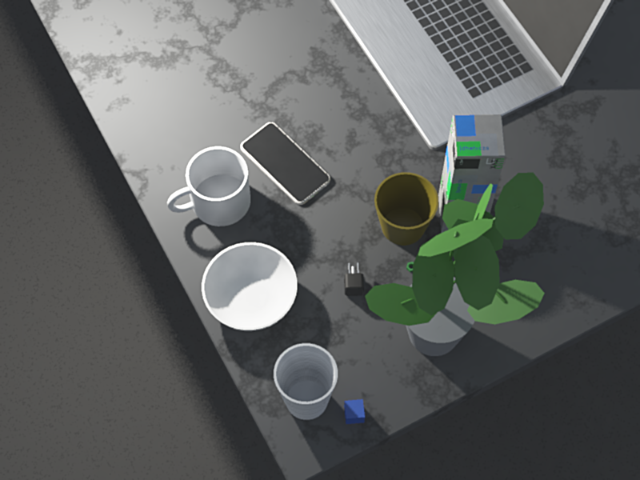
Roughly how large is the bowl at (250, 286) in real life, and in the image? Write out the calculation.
True size ≈ 13.4 cm
Edges: (202, 286), (296, 286)
Apparent size = 296 − 202 = 94 px
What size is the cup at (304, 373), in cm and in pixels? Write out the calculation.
True size ≈ 9.5 cm
Edges: (290, 411), (316, 346)
Apparent size = √((316 − 290)² + (411 − 346)²) = 70 px
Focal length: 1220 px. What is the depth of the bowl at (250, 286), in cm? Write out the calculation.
Depth = focal length × true size ÷ apparent size = 1220 × 13.4 ÷ 94 = 173.9 cm
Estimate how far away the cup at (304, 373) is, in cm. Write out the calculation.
Depth = focal length × true size ÷ apparent size = 1220 × 9.5 ÷ 70 = 165.6 cm
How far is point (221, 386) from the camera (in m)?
2.425
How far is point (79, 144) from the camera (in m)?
2.670
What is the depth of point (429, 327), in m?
1.642
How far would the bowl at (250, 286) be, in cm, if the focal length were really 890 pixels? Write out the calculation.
Depth = focal length × true size ÷ apparent size = 890 × 13.4 ÷ 94 = 126.9 cm
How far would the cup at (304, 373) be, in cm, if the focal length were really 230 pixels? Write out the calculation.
Depth = focal length × true size ÷ apparent size = 230 × 9.5 ÷ 70 = 31.2 cm
